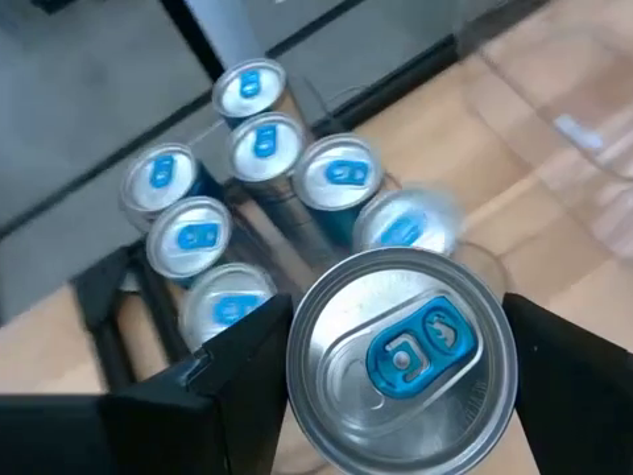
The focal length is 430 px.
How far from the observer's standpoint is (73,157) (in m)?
1.960

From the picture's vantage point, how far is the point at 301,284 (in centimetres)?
37.5

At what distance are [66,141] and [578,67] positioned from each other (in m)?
2.166

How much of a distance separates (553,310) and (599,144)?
0.156m

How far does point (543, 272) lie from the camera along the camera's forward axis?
0.322 m

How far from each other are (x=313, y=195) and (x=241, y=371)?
0.186 metres

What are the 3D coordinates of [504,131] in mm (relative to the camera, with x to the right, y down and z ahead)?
(173, -97, 382)

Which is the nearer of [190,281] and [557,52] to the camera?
[190,281]

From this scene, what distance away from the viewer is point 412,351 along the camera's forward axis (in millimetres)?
89

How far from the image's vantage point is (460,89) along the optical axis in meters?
0.415

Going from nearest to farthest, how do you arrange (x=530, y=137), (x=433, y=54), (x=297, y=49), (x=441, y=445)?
(x=441, y=445) < (x=530, y=137) < (x=433, y=54) < (x=297, y=49)

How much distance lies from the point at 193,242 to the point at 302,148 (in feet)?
0.285

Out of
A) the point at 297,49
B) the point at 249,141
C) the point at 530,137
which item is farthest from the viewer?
the point at 297,49

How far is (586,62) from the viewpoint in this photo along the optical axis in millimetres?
387

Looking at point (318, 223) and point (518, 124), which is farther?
point (518, 124)

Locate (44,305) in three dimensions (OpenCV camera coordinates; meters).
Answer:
(-0.274, 0.069, 0.444)

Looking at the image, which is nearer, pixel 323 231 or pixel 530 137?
pixel 323 231

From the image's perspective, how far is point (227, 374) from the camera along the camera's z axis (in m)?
0.066

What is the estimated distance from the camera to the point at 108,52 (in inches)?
88.08

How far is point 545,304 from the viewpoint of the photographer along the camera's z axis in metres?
0.312

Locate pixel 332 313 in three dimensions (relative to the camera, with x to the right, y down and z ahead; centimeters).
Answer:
(0.4, 1.7, 9.4)

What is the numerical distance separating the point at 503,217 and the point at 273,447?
1.042 feet
